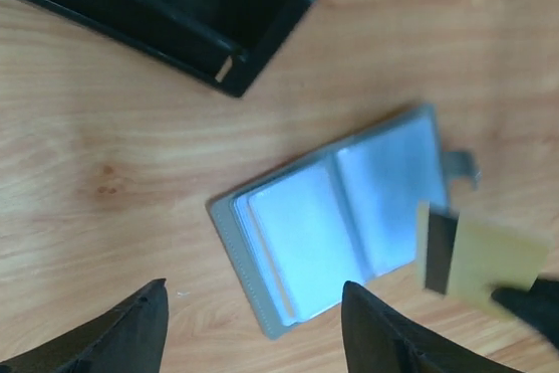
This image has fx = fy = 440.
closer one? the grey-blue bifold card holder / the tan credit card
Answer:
The tan credit card
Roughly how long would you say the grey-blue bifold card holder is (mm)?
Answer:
About 174 mm
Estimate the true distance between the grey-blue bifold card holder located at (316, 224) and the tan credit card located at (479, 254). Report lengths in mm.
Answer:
About 99 mm
